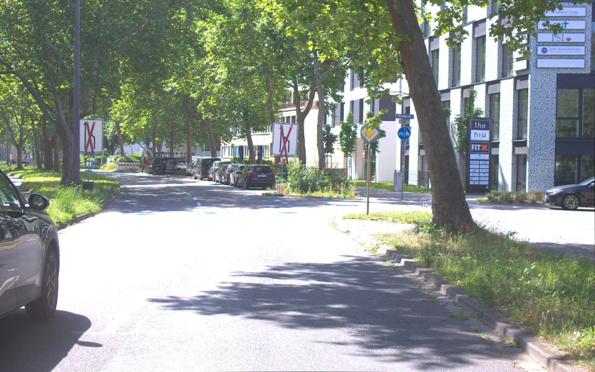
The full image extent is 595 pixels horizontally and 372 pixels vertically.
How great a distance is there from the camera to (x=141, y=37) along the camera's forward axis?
5288cm

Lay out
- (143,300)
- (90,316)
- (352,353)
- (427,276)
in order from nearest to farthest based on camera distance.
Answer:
(352,353), (90,316), (143,300), (427,276)

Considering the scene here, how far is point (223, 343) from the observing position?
9330 mm

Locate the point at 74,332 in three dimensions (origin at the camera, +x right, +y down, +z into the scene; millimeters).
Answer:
(-2057, 1390, 9882)

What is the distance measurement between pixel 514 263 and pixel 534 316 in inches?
214

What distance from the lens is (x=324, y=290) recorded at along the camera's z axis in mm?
13495

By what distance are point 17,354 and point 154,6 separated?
45.2 metres

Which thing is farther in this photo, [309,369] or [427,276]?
[427,276]

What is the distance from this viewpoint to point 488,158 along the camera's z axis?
52917 mm

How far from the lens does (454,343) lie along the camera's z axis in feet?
30.5

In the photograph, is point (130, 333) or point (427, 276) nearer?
point (130, 333)

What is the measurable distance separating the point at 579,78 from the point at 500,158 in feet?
27.1

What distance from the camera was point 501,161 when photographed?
62867 mm

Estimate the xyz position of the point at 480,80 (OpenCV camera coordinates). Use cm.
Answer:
(1130, -616, 6479)

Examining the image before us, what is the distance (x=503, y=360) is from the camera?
8564mm

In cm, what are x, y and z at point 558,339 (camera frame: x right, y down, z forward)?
(218, 130, 881)

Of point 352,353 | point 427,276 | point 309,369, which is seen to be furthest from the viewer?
point 427,276

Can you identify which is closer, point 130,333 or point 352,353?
point 352,353

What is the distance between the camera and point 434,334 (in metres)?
9.90

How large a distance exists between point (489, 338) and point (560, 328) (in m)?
0.63

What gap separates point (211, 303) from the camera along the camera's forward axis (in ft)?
39.7

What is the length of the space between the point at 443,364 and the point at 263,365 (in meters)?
1.46

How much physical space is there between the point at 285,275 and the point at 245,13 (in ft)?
159
